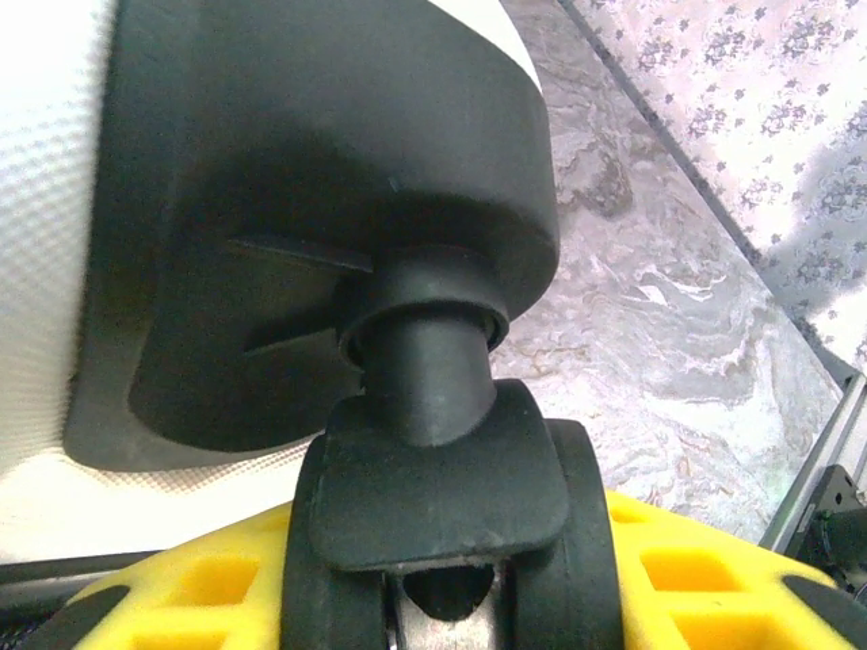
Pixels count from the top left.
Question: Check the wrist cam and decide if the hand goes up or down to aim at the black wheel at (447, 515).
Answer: Up.

